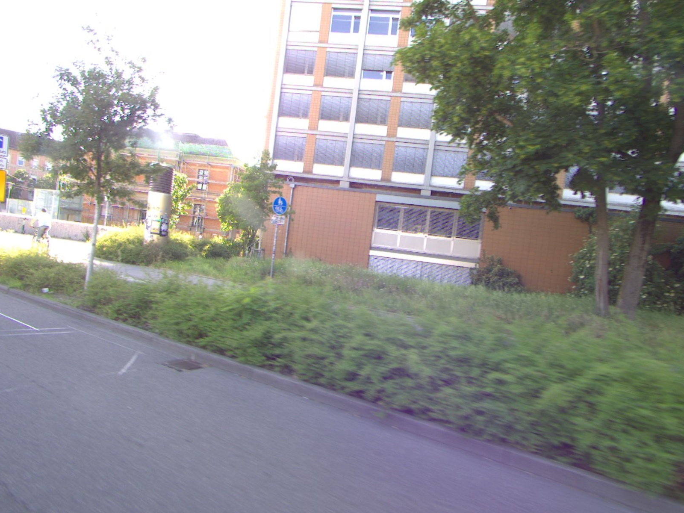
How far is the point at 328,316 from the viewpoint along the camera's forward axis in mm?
5573

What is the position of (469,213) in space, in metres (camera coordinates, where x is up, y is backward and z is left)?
(1.31, -13.58, -4.12)

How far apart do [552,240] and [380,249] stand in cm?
872

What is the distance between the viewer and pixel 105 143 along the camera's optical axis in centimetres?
894

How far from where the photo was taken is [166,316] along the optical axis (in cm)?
730

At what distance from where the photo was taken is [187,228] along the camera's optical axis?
50936 millimetres

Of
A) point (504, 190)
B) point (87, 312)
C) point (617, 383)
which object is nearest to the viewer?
point (617, 383)

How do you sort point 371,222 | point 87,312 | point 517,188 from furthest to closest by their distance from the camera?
point 371,222 → point 517,188 → point 87,312

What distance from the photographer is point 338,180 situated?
35778 millimetres

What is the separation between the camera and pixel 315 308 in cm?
543

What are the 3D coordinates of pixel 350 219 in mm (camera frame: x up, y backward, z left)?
(1937, -23400, -489)

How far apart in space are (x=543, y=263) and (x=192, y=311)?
63.6ft

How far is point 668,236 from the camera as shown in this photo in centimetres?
2010

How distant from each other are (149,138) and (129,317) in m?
3.46

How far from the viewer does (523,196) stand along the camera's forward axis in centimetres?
1110

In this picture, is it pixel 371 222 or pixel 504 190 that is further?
pixel 371 222

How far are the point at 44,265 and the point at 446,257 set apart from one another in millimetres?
17731

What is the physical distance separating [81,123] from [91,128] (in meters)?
0.52

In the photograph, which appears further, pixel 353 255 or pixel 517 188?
pixel 353 255

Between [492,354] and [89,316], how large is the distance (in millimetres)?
6516

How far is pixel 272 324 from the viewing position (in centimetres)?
555

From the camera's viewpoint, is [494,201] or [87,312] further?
[494,201]

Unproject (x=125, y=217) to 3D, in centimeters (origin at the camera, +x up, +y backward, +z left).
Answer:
(454, -5139, 2613)
